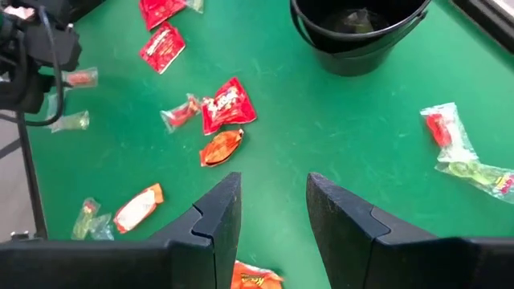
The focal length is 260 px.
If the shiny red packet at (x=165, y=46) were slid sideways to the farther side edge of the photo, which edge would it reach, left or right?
right

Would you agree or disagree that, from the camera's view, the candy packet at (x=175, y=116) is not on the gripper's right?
agree

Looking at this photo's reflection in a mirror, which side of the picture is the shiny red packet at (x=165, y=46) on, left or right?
right

